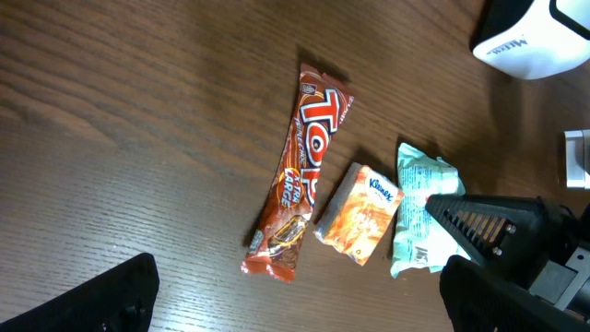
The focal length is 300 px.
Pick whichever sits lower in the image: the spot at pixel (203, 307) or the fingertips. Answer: the spot at pixel (203, 307)
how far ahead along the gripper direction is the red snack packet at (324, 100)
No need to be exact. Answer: roughly 15 cm
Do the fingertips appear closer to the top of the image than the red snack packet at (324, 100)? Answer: no
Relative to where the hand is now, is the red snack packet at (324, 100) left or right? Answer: right
